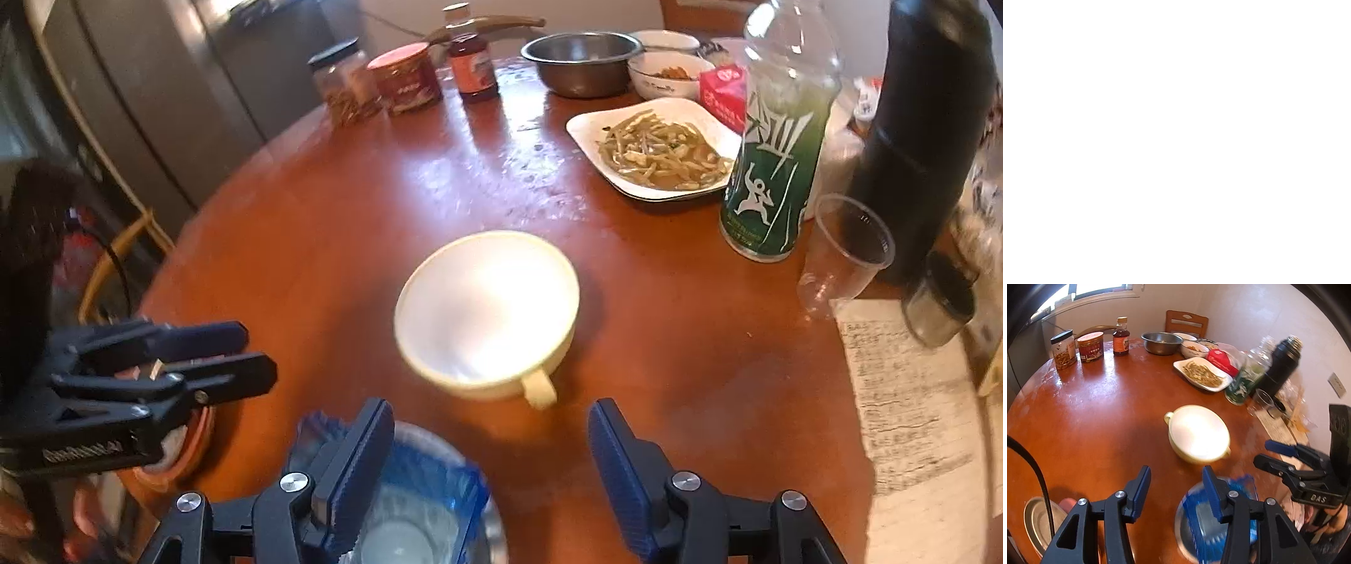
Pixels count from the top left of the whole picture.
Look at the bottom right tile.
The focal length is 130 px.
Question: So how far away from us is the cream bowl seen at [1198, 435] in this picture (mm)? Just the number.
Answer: 245

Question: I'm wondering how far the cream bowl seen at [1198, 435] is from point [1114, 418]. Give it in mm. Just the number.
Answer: 176

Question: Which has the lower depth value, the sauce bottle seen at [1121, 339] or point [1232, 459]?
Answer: point [1232, 459]

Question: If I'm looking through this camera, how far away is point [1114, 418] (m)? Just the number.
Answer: 0.253

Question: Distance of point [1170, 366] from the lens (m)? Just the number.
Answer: 0.403

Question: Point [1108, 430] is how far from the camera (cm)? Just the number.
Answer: 23.7

